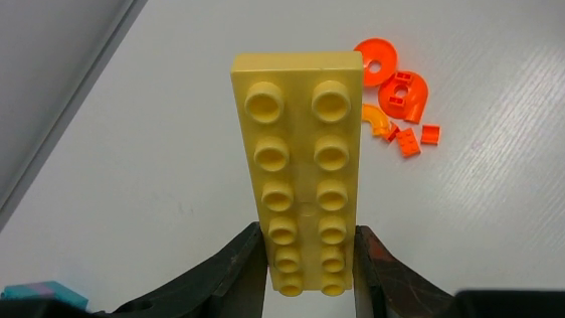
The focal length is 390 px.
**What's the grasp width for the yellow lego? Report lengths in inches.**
1.2

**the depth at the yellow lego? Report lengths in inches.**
3.9

